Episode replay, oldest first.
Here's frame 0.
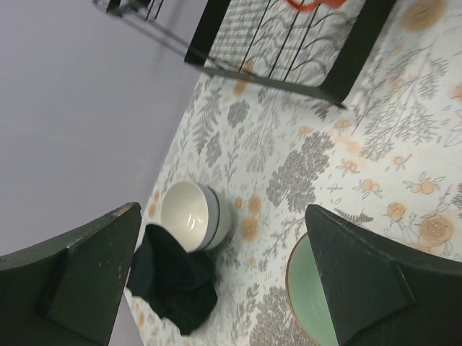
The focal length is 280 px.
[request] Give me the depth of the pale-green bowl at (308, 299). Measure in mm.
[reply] ~290 millimeters
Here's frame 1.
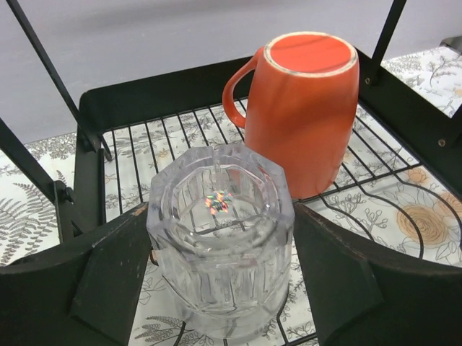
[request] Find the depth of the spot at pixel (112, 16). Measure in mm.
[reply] ~281 millimeters
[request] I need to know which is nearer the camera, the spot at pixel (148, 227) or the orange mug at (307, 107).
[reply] the spot at pixel (148, 227)
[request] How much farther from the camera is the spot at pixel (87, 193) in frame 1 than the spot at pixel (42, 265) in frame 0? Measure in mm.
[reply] 134 millimeters
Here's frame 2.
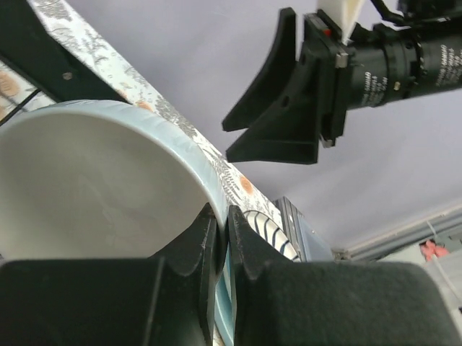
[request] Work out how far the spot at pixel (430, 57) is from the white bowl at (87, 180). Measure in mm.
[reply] ~248 millimeters
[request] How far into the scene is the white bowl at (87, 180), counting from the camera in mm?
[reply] ~147 millimeters
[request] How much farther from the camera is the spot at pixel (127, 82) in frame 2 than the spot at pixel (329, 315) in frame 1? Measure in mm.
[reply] 301 millimeters
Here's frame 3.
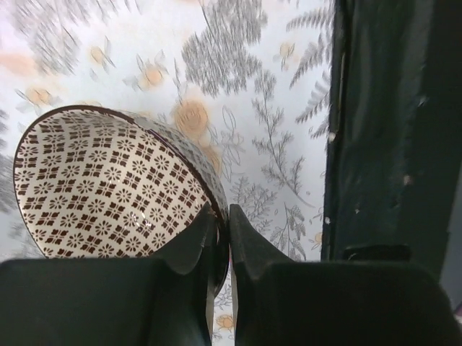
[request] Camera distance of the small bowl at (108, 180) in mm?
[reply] ~188 millimeters
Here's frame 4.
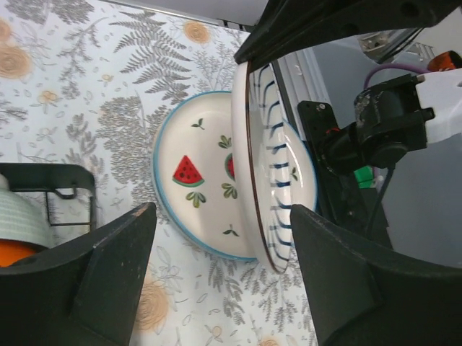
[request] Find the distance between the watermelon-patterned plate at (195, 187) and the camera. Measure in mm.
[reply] ~311 millimeters
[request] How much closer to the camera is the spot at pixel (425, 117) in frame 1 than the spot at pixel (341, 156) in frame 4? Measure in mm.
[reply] 152 millimeters
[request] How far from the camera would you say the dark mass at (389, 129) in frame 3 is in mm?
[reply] ~247 millimeters
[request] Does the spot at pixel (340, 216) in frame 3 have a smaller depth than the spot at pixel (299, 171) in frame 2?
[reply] yes
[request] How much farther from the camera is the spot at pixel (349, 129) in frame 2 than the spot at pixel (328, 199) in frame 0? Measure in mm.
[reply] 180 millimeters
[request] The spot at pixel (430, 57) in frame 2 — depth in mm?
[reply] ~207 millimeters
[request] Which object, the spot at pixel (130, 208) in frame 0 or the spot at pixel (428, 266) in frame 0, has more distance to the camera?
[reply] the spot at pixel (130, 208) in frame 0
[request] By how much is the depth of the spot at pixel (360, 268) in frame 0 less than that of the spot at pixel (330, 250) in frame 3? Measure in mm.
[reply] 194 millimeters
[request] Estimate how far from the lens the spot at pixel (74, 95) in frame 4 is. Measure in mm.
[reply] ~303 millimeters
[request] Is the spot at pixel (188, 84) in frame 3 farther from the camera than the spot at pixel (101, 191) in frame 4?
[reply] no
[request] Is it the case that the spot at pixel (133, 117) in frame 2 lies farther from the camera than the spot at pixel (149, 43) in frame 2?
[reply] no
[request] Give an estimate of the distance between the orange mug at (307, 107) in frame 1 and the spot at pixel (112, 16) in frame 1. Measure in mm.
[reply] ~230 millimeters
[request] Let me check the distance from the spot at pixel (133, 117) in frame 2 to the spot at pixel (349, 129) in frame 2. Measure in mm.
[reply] ~524 millimeters
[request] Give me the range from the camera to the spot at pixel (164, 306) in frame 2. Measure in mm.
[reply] ~45 millimeters
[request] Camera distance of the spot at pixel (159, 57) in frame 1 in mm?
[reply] ~325 millimeters
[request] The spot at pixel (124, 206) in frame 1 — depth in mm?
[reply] ~263 millimeters
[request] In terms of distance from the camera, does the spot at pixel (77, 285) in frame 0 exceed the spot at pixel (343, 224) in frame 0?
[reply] no
